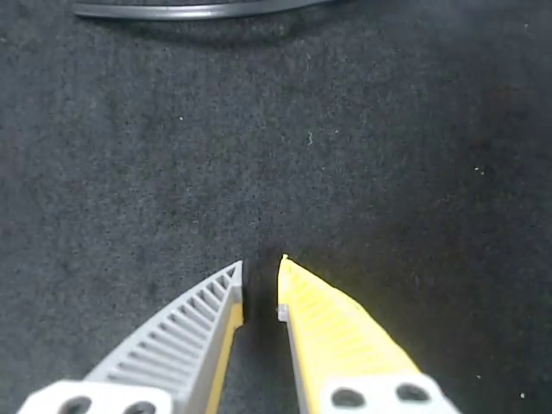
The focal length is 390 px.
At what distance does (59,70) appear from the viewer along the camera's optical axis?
0.467 ft

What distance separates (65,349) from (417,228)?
128mm

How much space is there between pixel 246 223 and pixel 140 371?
65 millimetres

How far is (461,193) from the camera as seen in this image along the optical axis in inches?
5.38

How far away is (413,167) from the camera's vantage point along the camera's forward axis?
0.138 m

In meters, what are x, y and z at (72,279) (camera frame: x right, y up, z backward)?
(-0.067, -0.027, -0.136)

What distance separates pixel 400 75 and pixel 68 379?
0.156 metres

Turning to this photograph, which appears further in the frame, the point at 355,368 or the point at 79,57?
the point at 79,57

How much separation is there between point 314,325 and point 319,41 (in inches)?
3.90

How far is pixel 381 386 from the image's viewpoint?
7.2 cm

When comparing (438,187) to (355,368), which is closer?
(355,368)

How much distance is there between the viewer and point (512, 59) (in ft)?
0.460

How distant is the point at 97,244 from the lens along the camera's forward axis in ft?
0.450

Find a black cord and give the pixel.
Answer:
(199, 9)

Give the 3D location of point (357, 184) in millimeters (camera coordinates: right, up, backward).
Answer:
(32, 6, -137)

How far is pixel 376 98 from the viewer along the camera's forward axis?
0.458 feet

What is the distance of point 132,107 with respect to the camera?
14.1cm

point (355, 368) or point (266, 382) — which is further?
point (266, 382)
